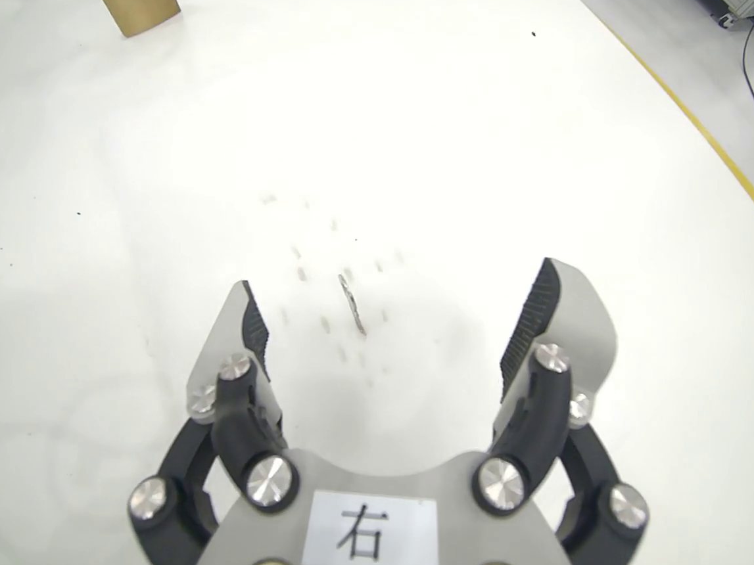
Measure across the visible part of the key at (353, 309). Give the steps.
Actual size ≈ 3.6 cm
Opposite edges: (340, 274), (364, 335)
Apparent size = √((364 − 340)² + (335 − 274)²) = 66 px
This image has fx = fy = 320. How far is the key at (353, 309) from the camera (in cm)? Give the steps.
Depth = focal length × actual size / apparent size = 320 × 3.6 / 66 = 17.5 cm
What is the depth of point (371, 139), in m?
0.206
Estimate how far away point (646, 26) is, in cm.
157.9
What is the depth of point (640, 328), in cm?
18.5
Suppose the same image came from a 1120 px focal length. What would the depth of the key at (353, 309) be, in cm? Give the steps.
Depth = focal length × actual size / apparent size = 1120 × 3.6 / 66 = 61.1 cm
